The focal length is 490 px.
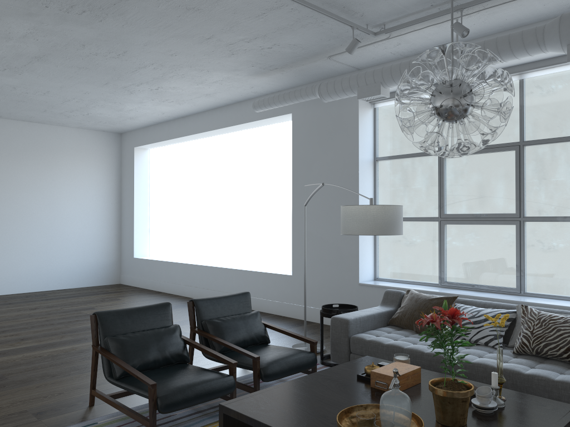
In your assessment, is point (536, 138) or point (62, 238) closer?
point (62, 238)

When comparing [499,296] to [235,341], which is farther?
[499,296]

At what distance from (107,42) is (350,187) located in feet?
10.6

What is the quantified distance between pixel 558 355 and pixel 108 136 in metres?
9.39

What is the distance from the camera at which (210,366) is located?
4.60 metres

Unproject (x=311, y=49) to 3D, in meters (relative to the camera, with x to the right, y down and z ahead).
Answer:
(0.29, -1.79, 5.38)

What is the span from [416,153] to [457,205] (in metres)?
12.3

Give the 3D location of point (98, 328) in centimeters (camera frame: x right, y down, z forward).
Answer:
(-135, 84, 359)

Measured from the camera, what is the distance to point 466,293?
5.16 meters

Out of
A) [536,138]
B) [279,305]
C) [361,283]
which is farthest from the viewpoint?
[536,138]

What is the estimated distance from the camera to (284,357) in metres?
3.78

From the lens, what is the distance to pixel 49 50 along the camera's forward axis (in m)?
5.39

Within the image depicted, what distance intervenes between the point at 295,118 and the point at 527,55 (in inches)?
132

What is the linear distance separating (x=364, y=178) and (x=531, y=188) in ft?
45.5

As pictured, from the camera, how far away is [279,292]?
23.3ft

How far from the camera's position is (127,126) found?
32.1 ft

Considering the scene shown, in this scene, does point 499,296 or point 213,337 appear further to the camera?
point 499,296

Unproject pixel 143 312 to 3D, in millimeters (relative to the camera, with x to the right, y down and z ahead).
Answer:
(-1097, 768, 3839)

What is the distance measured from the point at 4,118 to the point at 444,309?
906cm

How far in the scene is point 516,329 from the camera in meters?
3.76

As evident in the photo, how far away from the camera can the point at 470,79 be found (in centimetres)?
254

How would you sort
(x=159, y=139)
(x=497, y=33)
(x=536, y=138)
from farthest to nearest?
(x=536, y=138)
(x=159, y=139)
(x=497, y=33)

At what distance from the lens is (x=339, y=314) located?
4321 mm
